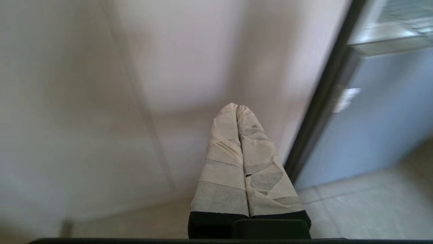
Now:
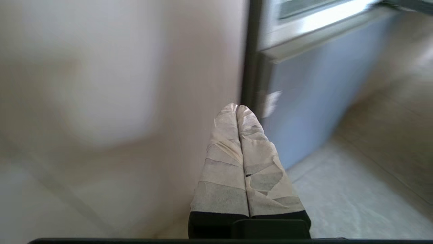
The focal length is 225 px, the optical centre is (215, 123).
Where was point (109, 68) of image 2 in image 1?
[222, 31]
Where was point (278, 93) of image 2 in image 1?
[357, 90]
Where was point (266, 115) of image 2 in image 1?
[337, 110]
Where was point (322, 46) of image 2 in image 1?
[420, 52]
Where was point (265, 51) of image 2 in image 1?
[355, 45]
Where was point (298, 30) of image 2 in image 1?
[395, 33]
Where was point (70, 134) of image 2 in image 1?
[176, 79]
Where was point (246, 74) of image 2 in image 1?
[328, 66]
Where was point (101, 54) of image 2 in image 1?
[221, 17]
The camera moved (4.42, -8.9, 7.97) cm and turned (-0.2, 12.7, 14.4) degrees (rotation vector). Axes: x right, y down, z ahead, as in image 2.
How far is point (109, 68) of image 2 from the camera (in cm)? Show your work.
Same point in image 1: (222, 31)
Lens distortion: small
Corrected for the turn = (222, 31) rotated by (0.2, -12.7, -14.4) degrees = (148, 35)
Disparity in x = 148 - 109 = 39 px
Pixels from centre = 148 - 215 = -67 px
Depth = (focal length × move right - pixels from centre × move ahead) / disparity = (225 × 4.42 - (-67) × 7.97) / 39 = (994.5 - (-533.99)) / 39 = 1528.49 / 39 = 39.2 cm
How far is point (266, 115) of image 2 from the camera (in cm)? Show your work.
Same point in image 1: (337, 110)
Lens distortion: small
Corrected for the turn = (337, 110) rotated by (0.2, -12.7, -14.4) degrees = (273, 89)
Disparity in y = 89 - 115 = -26 px
Pixels from centre = 89 - 123 = -34 px
Depth = (focal length × move down - pixels from centre × move ahead) / disparity = (225 × (-8.9) - (-34) × 7.97) / (-26) = (-2002.5 - (-270.98)) / (-26) = -1731.52 / (-26) = 66.6 cm
